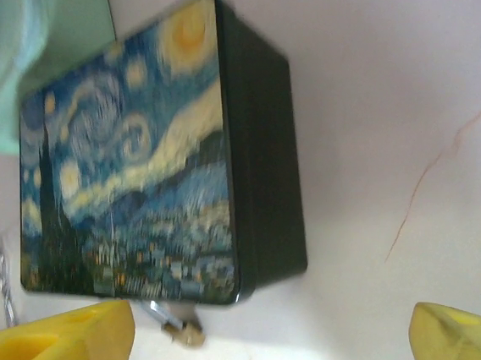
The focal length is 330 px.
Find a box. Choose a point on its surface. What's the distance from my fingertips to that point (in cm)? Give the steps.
Where the fingertips would meet: at (272, 317), depth ≈ 9.4 cm
Box: at (161, 175), depth ≈ 19.7 cm
Ahead = object depth - fingertip depth = 19.7 - 9.4 = 10.3 cm
Right of the fingertips ≈ -6.4 cm
Down from the fingertips ≈ -4.7 cm
Distance = sqrt(ahead^2 + right^2 + down^2) = sqrt(10.3^2 + (-6.4)^2 + (-4.7)^2) = 13.0 cm
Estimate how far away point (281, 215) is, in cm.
21.2
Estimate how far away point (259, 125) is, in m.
0.199
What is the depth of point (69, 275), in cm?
24.9
